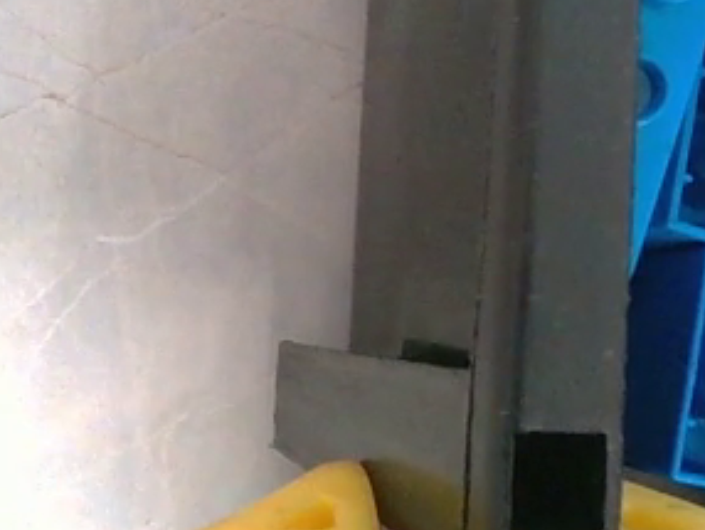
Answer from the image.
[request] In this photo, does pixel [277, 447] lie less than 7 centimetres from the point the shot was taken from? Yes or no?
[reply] no
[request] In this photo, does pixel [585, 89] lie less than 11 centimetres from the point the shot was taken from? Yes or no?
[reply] yes
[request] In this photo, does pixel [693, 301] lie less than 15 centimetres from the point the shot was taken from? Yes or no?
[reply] yes
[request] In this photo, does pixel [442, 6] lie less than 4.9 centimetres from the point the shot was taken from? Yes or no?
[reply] no
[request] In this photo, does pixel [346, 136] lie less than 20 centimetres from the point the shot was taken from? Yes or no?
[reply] yes
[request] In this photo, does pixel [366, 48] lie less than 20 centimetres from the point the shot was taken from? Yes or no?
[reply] yes
